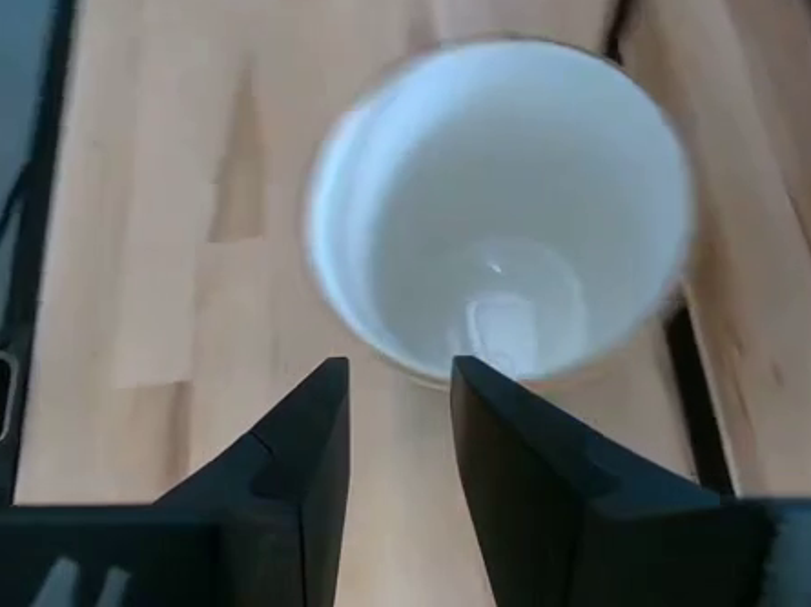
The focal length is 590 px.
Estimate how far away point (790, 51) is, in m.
0.254
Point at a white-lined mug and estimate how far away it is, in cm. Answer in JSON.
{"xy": [505, 267], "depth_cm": 25.5}
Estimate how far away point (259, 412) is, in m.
0.265
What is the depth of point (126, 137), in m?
0.338
